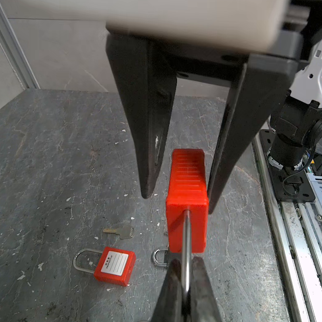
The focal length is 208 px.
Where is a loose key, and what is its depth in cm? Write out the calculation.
Location: (120, 233)
Edges: (102, 232), (133, 232)
Size in pixels = 133 - 102 = 31 px
True size ≈ 5.1 cm
Depth = focal length · true size / size in pixels = 208 · 5.1 / 31 = 34.2 cm
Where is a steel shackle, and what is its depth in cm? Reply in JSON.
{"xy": [186, 237], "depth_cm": 9.1}
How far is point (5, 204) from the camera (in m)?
0.379
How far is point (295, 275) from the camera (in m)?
0.301
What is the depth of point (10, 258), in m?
0.314
